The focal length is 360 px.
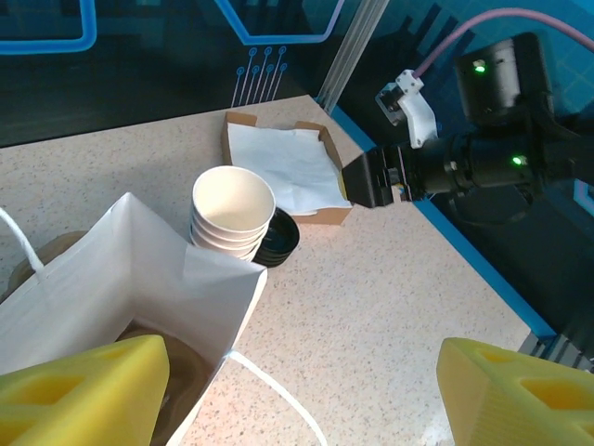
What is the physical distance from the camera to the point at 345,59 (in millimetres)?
839

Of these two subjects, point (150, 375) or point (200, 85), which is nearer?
point (150, 375)

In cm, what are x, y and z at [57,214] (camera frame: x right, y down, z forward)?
(-32.9, -1.1, 49.1)

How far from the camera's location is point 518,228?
698 millimetres

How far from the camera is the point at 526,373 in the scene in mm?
70

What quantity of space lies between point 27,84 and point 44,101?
0.110 ft

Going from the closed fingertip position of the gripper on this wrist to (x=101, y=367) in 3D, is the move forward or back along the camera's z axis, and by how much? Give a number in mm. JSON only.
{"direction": "back", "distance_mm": 21}

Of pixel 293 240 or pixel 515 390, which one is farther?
pixel 293 240

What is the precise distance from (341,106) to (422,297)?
1.744ft

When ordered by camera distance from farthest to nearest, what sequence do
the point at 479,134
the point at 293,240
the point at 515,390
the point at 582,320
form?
the point at 582,320 > the point at 293,240 > the point at 479,134 > the point at 515,390

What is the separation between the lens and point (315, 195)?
24.24 inches

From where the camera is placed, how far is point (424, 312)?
0.612 meters

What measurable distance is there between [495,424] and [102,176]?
60.1 cm

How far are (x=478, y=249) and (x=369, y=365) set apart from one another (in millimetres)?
410

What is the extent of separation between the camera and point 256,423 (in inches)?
16.72

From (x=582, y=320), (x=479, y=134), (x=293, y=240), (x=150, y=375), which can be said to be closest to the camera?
(x=150, y=375)

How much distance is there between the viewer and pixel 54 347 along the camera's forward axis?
0.256m

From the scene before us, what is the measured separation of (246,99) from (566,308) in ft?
2.485

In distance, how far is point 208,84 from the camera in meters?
0.676

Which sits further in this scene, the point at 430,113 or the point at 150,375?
the point at 430,113

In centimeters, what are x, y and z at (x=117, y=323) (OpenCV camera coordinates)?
(-18.0, 10.1, 35.9)

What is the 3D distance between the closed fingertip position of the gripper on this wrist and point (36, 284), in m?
0.176

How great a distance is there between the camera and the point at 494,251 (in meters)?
0.749

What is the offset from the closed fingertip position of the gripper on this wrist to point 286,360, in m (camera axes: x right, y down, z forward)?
(-0.015, 0.150, 0.389)

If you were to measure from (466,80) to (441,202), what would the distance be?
52.5 centimetres

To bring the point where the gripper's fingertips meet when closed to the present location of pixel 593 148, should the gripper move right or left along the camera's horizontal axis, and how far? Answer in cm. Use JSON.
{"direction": "right", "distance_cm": 21.4}

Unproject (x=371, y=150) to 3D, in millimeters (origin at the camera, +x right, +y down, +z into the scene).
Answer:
(78, -74, 377)
